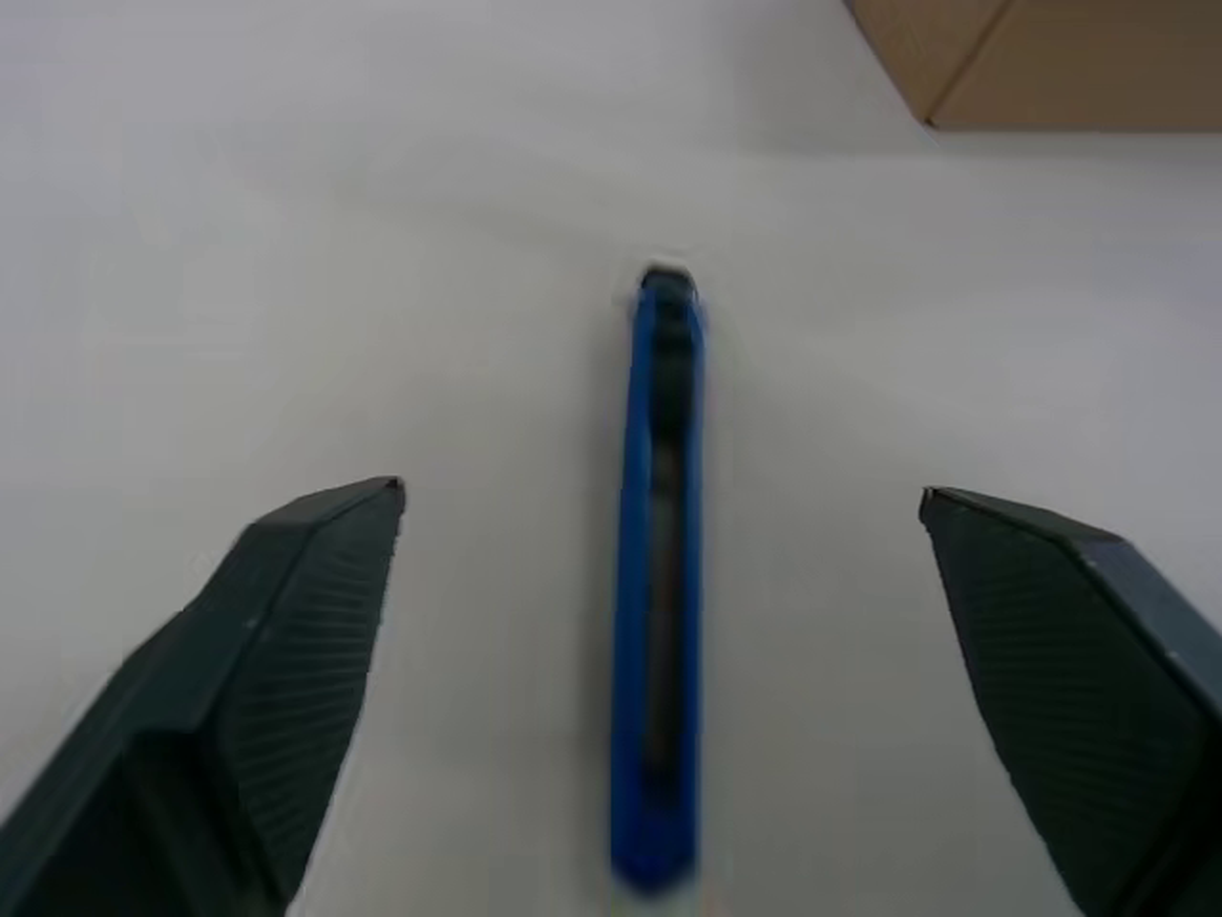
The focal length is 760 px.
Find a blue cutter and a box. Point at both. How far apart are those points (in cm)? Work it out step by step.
Blue cutter: at (655, 730), depth ≈ 11.6 cm
Box: at (969, 81), depth ≈ 22.0 cm
Gap across the image ≈ 18.2 cm
Depth gap = 22.0 - 11.6 = 10.4 cm
Distance = √(gap across the image² + depth gap²) = √(18.2² + 10.4²) = 21.0 cm
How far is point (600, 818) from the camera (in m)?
0.11
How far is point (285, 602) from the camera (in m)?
0.07
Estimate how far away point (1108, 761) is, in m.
0.06
